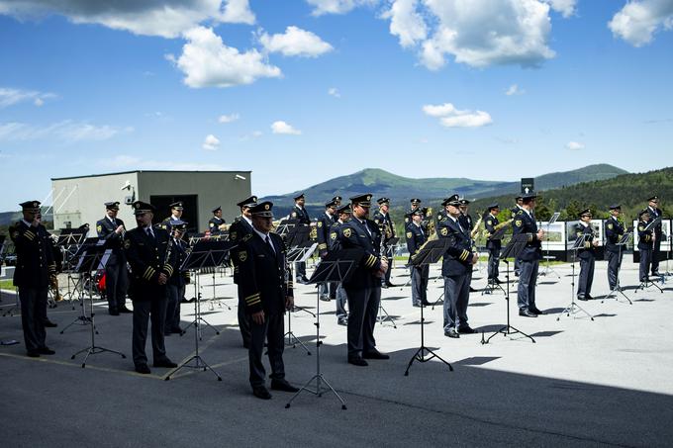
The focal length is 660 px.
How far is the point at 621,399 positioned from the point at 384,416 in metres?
2.74

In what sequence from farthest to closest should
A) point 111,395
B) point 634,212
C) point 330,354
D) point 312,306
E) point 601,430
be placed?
point 634,212
point 312,306
point 330,354
point 111,395
point 601,430

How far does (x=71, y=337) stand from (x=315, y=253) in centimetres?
1367

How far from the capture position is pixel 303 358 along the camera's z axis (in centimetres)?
990

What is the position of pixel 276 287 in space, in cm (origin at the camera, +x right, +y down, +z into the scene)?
(-72, 76, 789)

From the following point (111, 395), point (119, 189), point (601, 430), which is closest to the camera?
point (601, 430)

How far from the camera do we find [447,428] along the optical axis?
6.50 m

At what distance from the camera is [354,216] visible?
9.81 metres

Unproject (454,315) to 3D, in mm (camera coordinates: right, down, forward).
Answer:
(2034, 1583, 11305)

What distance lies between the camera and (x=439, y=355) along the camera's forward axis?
989 cm

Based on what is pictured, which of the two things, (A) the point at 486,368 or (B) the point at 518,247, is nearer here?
(A) the point at 486,368

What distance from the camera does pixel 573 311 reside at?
1346 centimetres

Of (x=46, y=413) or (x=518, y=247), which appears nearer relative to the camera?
(x=46, y=413)

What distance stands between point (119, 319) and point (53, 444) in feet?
27.0

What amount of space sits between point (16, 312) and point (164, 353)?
8378mm

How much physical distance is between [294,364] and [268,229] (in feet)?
8.29

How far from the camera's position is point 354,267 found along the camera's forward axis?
834cm

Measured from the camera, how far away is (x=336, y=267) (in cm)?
827

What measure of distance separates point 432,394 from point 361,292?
2224 millimetres

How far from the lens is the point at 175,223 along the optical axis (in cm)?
1226

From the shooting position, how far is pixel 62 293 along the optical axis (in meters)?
19.5

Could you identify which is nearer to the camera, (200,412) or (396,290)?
(200,412)

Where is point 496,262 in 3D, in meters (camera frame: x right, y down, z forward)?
(4.52, 1.09, 18.59)
